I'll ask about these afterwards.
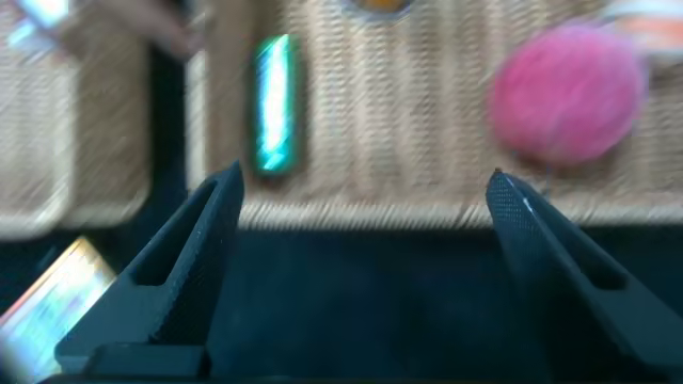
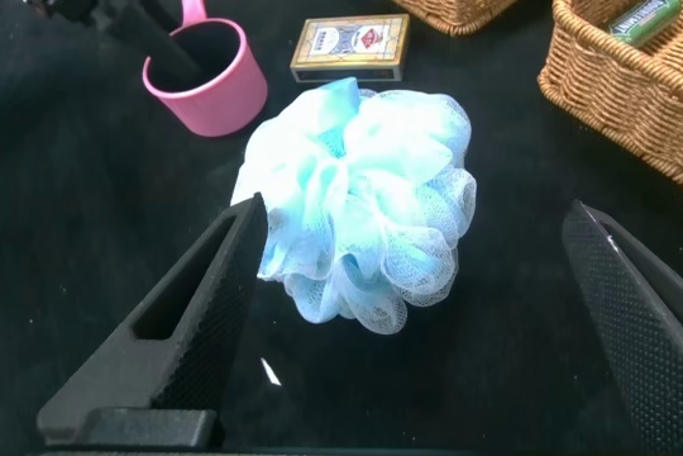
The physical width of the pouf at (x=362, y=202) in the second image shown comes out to 12.4 centimetres.
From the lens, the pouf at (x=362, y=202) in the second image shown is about 18.4 centimetres away.
